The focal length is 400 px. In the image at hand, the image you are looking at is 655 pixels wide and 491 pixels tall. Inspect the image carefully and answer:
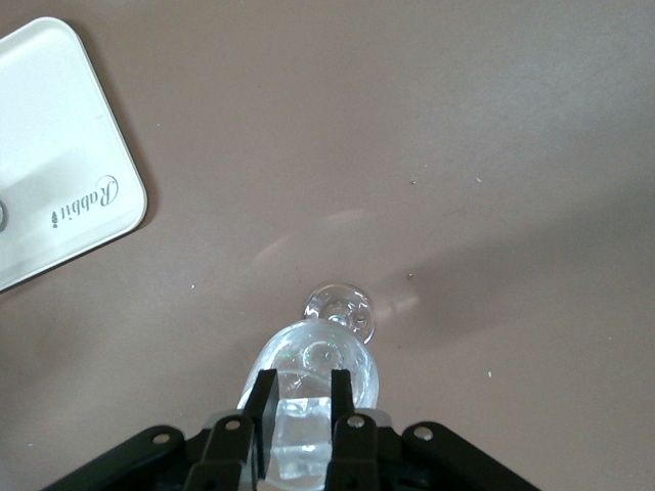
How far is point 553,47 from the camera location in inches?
13.16

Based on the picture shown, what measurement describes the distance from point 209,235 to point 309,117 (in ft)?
0.497

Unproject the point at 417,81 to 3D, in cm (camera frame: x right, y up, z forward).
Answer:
(7.8, 14.8, 35.2)

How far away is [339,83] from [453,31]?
0.109m

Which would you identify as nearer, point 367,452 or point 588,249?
point 367,452

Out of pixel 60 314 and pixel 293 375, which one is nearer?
pixel 293 375

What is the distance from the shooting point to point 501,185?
13.86 inches

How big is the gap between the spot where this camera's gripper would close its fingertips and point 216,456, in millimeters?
68

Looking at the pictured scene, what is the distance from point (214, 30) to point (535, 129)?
0.308 m

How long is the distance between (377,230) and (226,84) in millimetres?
200

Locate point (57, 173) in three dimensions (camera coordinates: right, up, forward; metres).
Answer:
(-0.280, 0.076, 0.403)

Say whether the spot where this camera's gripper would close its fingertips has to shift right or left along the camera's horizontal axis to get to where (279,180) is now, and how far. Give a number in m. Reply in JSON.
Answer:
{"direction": "left", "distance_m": 0.037}

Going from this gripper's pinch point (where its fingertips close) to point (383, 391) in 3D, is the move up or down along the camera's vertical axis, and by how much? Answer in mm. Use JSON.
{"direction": "down", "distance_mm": 82}

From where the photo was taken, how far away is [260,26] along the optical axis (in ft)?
1.198

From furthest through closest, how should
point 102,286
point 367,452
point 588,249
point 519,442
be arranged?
point 102,286 → point 519,442 → point 588,249 → point 367,452

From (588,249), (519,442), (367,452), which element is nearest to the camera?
(367,452)

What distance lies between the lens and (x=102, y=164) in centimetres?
39.6

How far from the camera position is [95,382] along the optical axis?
430 mm

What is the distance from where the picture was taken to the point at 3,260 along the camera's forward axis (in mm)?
423

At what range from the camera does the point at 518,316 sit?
36.2 centimetres

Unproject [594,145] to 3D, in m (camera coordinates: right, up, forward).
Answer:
(0.228, 0.087, 0.338)

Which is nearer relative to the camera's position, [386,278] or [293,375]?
[293,375]

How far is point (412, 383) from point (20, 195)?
446 mm

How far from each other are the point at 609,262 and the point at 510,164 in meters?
0.123

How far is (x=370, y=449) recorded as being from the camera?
0.336 ft

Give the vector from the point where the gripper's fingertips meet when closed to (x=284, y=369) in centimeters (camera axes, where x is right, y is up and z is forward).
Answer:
(-1.0, 0.5, 1.2)

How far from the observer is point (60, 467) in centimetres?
44.9
